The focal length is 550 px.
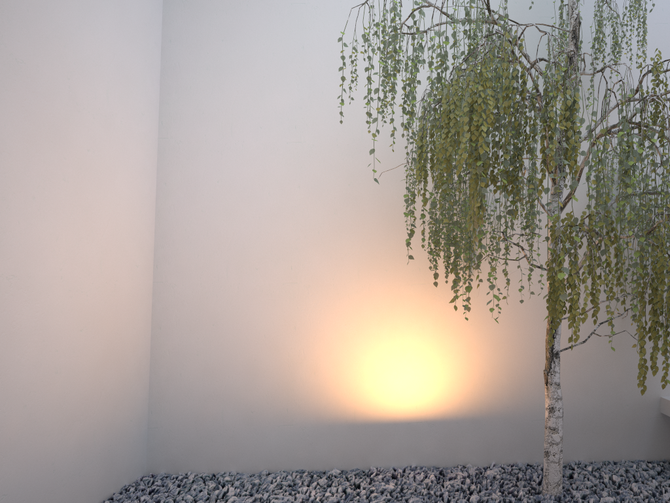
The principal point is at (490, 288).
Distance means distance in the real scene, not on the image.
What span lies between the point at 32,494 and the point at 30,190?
1.30 meters

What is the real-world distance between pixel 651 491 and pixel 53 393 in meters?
2.96

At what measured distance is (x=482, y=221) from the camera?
2099mm

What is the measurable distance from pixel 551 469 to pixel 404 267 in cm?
152

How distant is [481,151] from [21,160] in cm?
193

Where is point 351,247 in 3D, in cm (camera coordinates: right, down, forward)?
(-87, -26, 346)

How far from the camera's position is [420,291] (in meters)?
3.49

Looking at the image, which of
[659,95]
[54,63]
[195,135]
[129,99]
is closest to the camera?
[659,95]

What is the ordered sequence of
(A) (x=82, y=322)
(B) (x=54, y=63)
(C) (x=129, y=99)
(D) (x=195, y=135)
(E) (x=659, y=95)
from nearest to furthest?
(E) (x=659, y=95) → (B) (x=54, y=63) → (A) (x=82, y=322) → (C) (x=129, y=99) → (D) (x=195, y=135)

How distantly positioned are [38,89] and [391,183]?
174 cm

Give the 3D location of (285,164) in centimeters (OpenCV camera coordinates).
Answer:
(-129, -77, 343)

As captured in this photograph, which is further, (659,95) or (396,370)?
(396,370)

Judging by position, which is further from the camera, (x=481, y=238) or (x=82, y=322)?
(x=481, y=238)

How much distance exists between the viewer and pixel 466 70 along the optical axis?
2184 mm

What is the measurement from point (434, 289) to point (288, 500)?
1.43 meters

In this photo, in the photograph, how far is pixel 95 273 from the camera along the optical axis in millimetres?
2761

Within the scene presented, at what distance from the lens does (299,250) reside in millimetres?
3422

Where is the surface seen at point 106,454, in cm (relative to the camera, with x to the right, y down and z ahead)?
(-200, 87, 290)

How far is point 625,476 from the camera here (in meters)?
3.29

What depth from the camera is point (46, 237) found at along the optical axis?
241 centimetres

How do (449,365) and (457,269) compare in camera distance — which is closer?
(457,269)

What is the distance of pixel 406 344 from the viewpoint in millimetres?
3477

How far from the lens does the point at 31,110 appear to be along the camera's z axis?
230 cm
